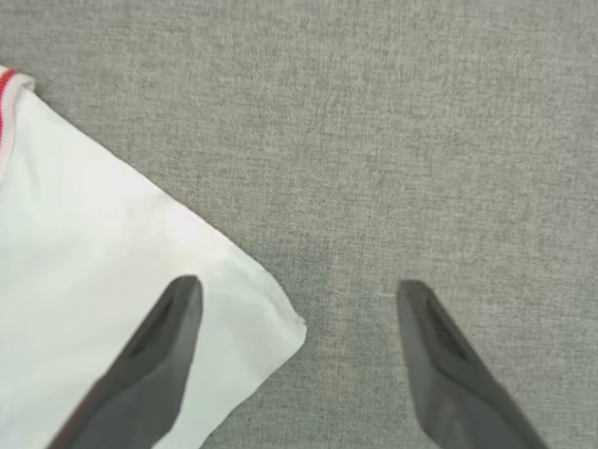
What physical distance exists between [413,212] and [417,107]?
0.04m

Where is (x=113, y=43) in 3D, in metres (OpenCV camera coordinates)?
(-0.063, -0.061, 0.166)

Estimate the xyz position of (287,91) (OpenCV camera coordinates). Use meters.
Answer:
(-0.004, -0.045, 0.170)

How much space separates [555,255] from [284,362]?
10.3 cm

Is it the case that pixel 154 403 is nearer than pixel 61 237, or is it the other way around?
pixel 154 403

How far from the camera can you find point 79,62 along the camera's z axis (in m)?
0.17

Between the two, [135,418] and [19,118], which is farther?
[19,118]

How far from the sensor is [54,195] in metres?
0.16

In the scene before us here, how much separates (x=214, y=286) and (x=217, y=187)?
0.03 meters

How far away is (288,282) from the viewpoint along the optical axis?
0.17 meters

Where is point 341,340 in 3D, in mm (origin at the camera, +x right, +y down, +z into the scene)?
(14, 40, 169)

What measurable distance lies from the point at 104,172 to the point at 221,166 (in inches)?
1.53

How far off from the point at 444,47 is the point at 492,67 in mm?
18

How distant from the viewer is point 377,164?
17.1 centimetres

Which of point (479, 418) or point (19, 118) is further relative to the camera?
point (19, 118)

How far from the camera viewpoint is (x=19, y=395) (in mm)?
158

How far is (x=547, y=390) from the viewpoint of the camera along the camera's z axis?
6.91 inches

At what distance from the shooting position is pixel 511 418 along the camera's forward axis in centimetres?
7.1

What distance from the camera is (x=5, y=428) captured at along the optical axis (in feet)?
0.52

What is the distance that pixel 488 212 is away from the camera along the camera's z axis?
0.17 m
